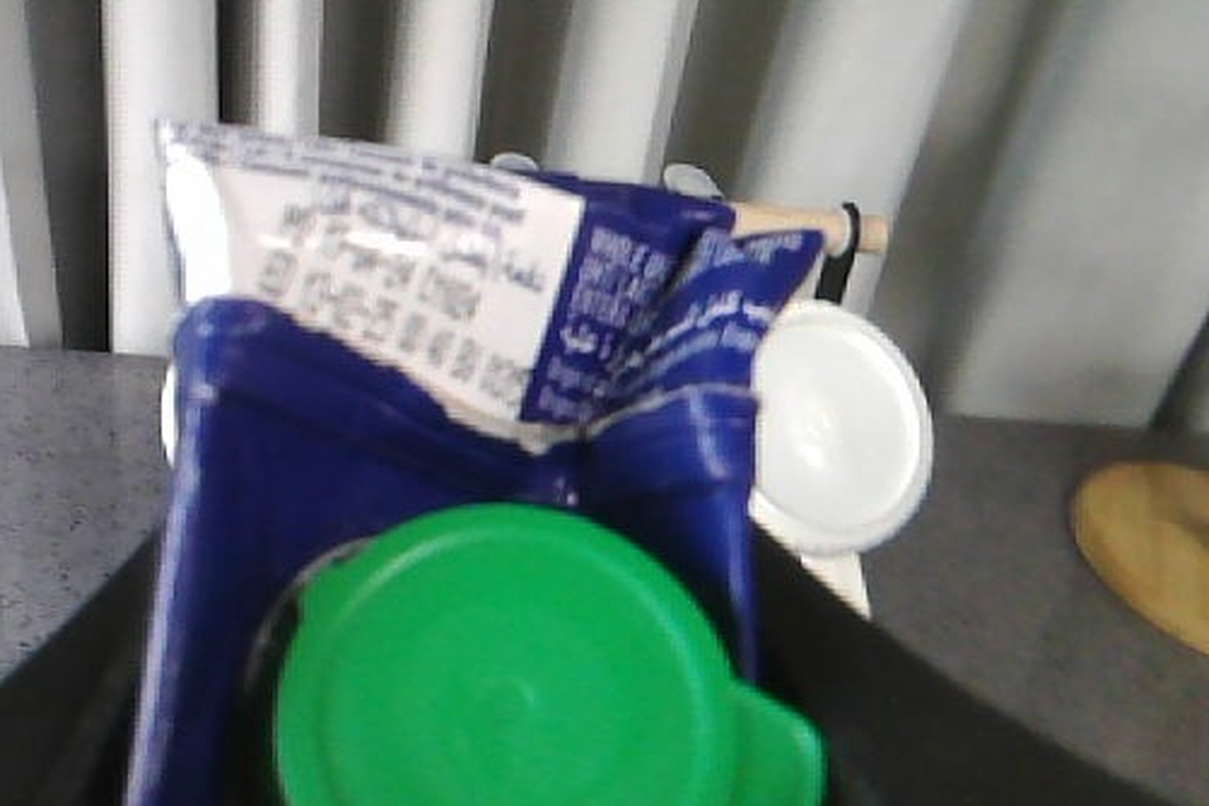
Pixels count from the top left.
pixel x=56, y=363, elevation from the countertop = 0 inches
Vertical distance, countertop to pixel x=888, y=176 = 5 inches
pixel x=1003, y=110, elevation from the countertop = 6 inches
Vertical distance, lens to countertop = 14 inches
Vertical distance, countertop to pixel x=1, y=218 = 3 inches
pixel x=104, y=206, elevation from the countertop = 3 inches
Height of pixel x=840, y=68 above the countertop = 7 inches
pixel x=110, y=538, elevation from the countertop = 0 inches
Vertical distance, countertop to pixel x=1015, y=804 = 12 inches
